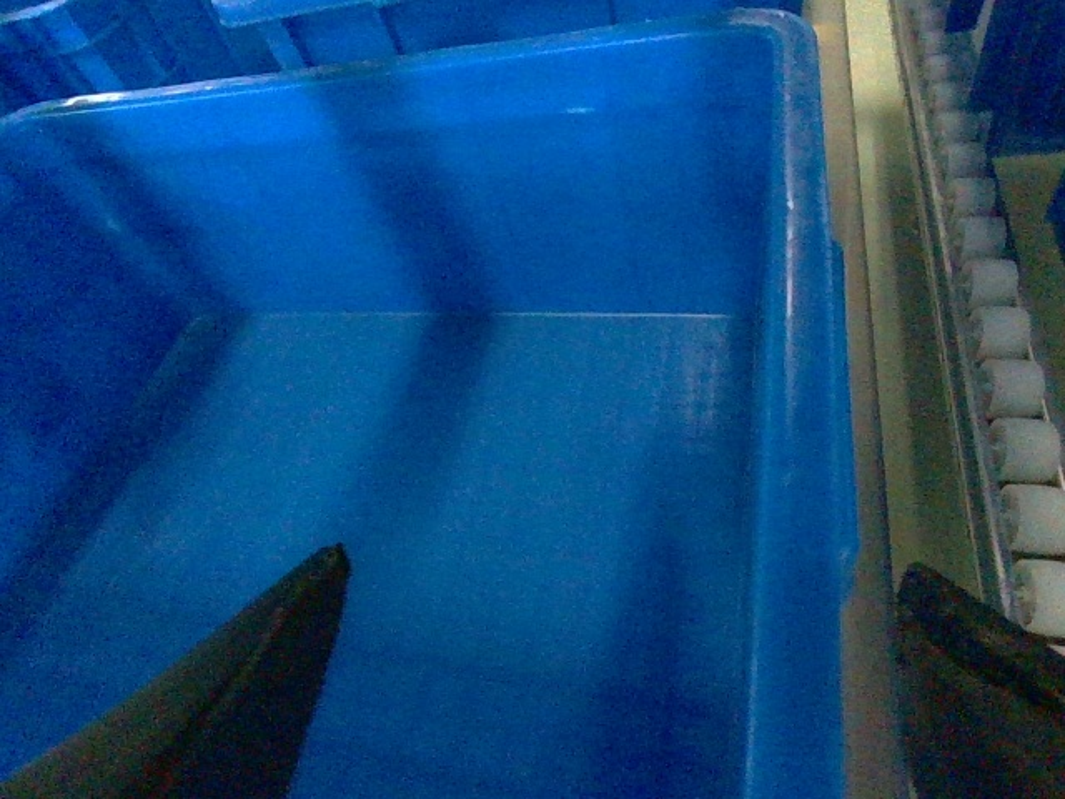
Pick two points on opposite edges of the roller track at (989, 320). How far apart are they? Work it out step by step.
Physical span ≈ 5.1 cm
Opposite edges: (938, 328), (1028, 314)
Span in the image = √((1028 − 938)² + (328 − 314)²) = 91 px
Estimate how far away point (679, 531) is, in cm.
31.0
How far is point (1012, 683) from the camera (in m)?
0.074
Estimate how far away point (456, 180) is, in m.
0.332
